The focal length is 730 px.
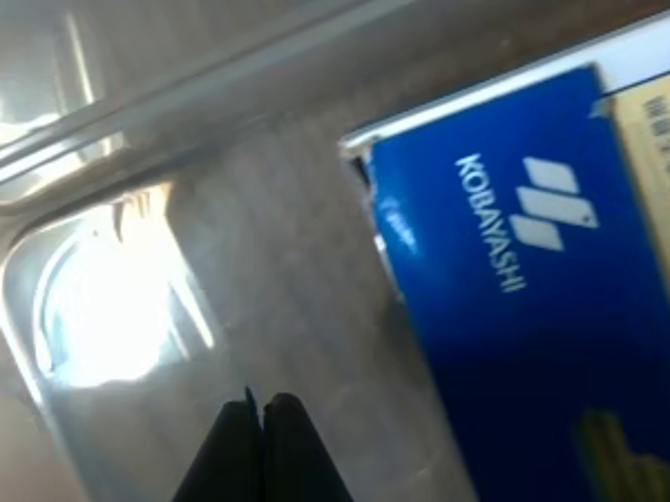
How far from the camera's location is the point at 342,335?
0.425 ft

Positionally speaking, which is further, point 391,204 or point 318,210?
point 318,210

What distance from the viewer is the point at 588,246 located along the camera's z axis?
8.5cm

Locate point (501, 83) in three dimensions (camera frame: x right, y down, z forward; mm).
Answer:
(19, -19, 83)

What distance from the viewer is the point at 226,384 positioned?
135mm

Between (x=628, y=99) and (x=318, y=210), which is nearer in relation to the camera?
(x=628, y=99)

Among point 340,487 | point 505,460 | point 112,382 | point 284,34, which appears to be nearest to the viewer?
point 340,487

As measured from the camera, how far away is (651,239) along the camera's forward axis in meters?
0.084

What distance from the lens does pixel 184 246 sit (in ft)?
0.425

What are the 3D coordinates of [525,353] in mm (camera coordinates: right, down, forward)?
(22, 12, 90)

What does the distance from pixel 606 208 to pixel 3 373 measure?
116 millimetres

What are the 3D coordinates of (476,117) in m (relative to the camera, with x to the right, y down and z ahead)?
(0.016, -0.015, 0.084)

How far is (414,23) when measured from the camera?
0.115 metres

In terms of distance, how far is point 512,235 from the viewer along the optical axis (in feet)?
0.284

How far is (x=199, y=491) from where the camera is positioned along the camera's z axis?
69 mm

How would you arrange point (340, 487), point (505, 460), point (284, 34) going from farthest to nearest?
1. point (284, 34)
2. point (505, 460)
3. point (340, 487)

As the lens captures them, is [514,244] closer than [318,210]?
Yes

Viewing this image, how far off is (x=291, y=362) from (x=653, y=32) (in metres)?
0.080

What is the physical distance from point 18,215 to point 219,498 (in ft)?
0.282

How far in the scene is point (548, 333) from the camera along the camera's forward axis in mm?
89

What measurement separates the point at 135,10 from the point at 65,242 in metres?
0.045
